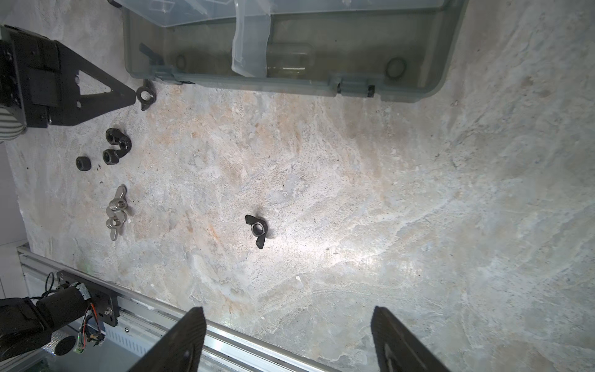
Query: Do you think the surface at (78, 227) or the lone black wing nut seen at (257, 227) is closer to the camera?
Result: The lone black wing nut seen at (257, 227)
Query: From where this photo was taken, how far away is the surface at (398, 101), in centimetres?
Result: 17.9 cm
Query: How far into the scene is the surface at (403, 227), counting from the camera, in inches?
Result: 7.7 in
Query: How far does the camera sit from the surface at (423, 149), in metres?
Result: 0.178 m
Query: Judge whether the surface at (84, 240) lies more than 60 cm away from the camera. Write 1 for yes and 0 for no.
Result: 0
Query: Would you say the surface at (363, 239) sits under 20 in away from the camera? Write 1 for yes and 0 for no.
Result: 1
